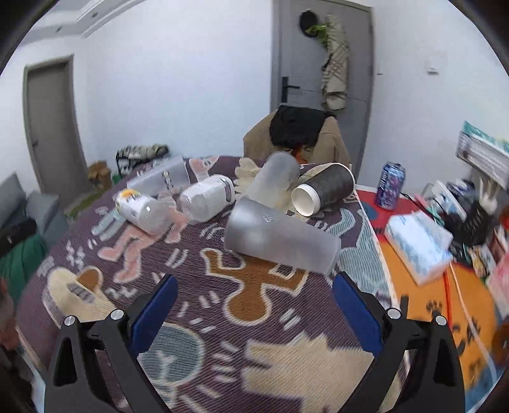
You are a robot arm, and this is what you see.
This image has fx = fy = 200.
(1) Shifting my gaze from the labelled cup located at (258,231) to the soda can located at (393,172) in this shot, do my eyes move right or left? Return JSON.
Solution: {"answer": "right"}
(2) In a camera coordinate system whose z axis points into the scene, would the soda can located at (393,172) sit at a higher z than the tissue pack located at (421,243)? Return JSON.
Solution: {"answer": "yes"}
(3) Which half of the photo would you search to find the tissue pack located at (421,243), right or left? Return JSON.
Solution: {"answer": "right"}
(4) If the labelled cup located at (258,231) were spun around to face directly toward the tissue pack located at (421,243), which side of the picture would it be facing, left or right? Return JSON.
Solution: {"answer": "right"}
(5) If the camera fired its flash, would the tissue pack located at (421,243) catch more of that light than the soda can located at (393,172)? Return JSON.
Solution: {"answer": "yes"}
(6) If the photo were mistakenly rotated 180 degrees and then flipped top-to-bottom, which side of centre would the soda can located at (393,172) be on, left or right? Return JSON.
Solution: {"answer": "left"}
